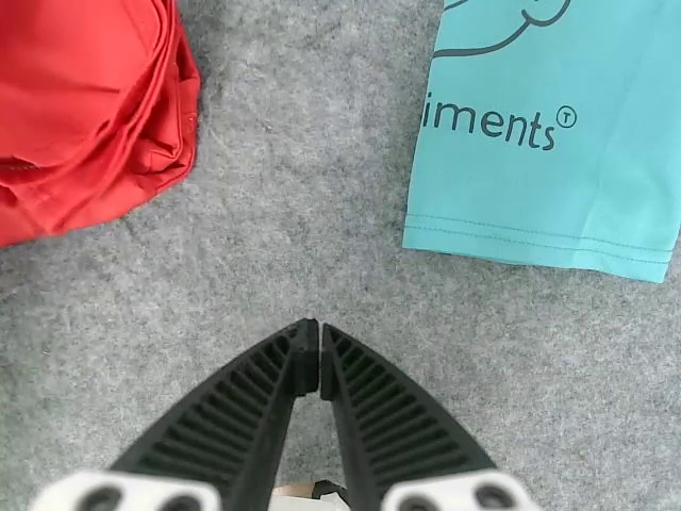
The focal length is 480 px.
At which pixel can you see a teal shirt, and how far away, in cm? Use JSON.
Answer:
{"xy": [553, 116], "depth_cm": 24.6}

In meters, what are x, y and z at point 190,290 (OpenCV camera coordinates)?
(-0.089, 0.019, 0.267)

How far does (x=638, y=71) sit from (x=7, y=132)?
319mm

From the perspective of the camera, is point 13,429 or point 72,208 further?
point 13,429

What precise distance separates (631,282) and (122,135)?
0.930 ft

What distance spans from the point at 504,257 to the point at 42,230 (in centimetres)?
24.2

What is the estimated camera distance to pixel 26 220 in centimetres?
24.7

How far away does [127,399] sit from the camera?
272 millimetres

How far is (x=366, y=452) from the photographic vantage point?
0.284 ft

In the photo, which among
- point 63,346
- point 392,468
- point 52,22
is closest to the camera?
point 392,468

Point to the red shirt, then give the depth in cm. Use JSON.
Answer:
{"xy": [86, 105], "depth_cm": 24.1}

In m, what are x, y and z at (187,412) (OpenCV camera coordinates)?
(-0.031, 0.030, 0.092)

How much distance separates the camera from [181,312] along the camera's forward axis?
0.268 metres

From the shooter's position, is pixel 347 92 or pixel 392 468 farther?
pixel 347 92

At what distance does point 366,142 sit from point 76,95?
14.9cm

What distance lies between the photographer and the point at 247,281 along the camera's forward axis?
10.55 inches

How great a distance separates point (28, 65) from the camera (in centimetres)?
23.8

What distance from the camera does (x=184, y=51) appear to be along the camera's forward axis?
242mm

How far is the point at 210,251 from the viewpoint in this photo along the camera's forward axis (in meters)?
0.266
